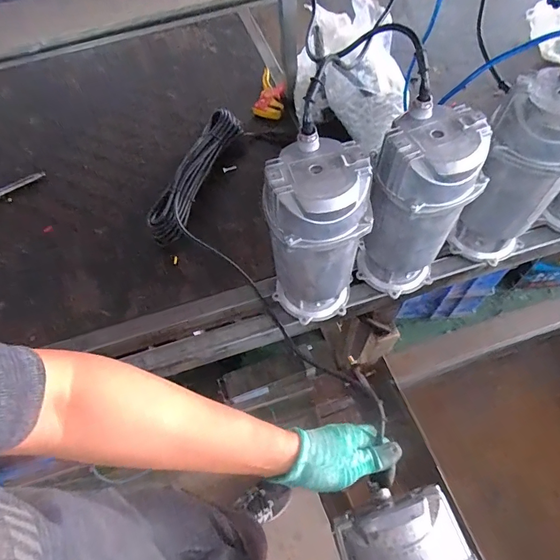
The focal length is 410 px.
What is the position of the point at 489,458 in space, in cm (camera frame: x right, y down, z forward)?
(36.3, 31.1, 71.4)

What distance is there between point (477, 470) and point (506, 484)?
47mm

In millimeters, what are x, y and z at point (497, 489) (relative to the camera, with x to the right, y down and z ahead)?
(368, 353, 694)

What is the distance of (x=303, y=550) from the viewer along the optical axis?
1200mm

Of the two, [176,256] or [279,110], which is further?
[279,110]

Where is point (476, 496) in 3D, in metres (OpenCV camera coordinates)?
(0.336, 0.370, 0.700)

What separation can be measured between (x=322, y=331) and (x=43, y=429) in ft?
3.65

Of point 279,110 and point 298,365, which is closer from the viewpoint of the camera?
point 279,110

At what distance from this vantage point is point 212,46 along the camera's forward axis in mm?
1113

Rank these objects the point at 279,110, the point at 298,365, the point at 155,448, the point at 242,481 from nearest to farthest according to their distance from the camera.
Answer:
the point at 155,448 → the point at 279,110 → the point at 242,481 → the point at 298,365

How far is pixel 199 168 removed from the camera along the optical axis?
2.779 ft

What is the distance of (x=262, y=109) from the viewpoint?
956 mm

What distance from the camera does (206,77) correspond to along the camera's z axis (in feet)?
3.69

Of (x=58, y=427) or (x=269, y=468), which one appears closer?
(x=58, y=427)

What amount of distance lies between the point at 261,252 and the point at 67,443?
19.54 inches

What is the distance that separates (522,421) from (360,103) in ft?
2.20

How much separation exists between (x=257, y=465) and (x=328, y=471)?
0.241ft

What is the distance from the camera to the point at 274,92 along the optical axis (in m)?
0.98

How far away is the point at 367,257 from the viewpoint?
71.8 cm

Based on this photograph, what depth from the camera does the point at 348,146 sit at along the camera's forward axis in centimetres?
48.2

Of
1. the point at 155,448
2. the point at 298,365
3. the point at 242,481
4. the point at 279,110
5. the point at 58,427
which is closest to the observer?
the point at 58,427

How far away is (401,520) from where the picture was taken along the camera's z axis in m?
0.40

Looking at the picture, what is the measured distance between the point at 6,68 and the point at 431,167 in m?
1.31
